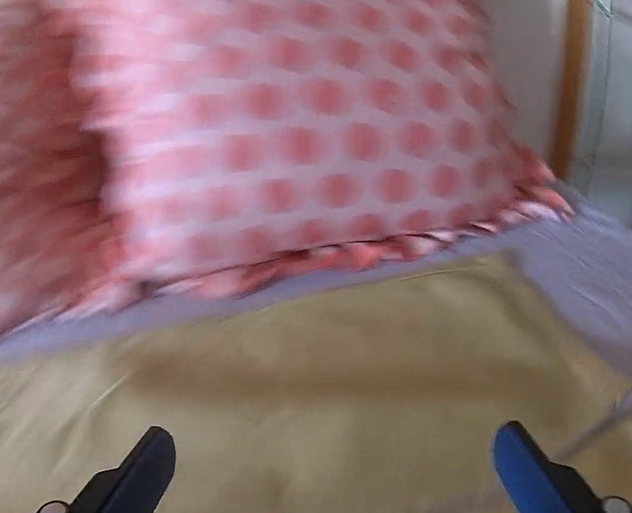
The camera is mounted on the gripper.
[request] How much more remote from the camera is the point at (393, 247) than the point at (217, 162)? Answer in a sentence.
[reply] The depth offset of the point at (393, 247) relative to the point at (217, 162) is 0.053 m.
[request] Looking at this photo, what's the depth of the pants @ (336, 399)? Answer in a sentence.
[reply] The pants @ (336, 399) appear at a camera distance of 0.218 m.
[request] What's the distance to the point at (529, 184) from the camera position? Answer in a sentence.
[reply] The point at (529, 184) appears at a camera distance of 0.389 m.
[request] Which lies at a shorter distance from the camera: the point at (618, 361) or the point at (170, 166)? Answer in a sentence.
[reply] Comparing how far the point at (618, 361) and the point at (170, 166) are from the camera, the nearer is the point at (618, 361).
